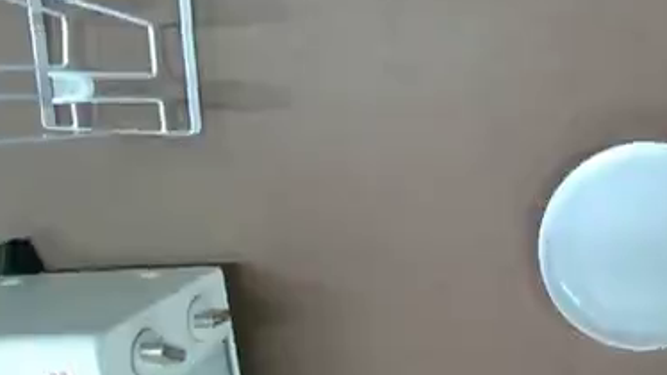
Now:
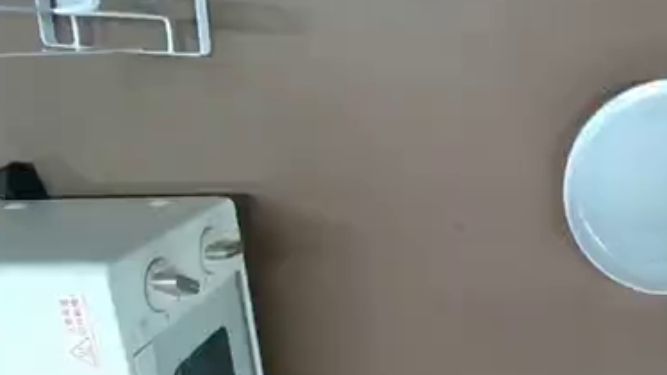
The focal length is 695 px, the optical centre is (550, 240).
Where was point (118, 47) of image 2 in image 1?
[114, 128]
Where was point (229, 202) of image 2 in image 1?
[217, 271]
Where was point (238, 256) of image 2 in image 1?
[225, 324]
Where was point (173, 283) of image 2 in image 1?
[160, 352]
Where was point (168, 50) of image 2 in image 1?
[161, 130]
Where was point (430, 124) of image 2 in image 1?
[410, 192]
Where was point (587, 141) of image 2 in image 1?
[560, 205]
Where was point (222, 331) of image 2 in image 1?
out of view
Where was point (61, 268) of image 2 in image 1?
[51, 341]
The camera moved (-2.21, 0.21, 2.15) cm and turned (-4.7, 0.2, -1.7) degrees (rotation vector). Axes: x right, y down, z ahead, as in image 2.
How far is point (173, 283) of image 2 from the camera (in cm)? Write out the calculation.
In image 1: (160, 352)
Lens distortion: small
Corrected for the turn = (160, 352) rotated by (4.7, -0.2, 1.7) degrees = (158, 283)
Shift in x = 158 - 173 = -15 px
Pixels from centre = 158 - 550 = -392 px
Depth = (focal length × move right - pixels from centre × move ahead) / shift = (695 × (-2.21) - (-392) × 2.15) / (-15) = (-1535.95 - (-842.8)) / (-15) = -693.15 / (-15) = 46.2 cm
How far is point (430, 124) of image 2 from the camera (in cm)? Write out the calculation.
In image 1: (410, 192)
Lens distortion: small
Corrected for the turn = (410, 192) rotated by (4.7, -0.2, 1.7) degrees = (409, 130)
Shift in x = 409 - 430 = -21 px
Pixels from centre = 409 - 550 = -141 px
Depth = (focal length × move right - pixels from centre × move ahead) / shift = (695 × (-2.21) - (-141) × 2.15) / (-21) = (-1535.95 - (-303.15)) / (-21) = -1232.8 / (-21) = 58.7 cm
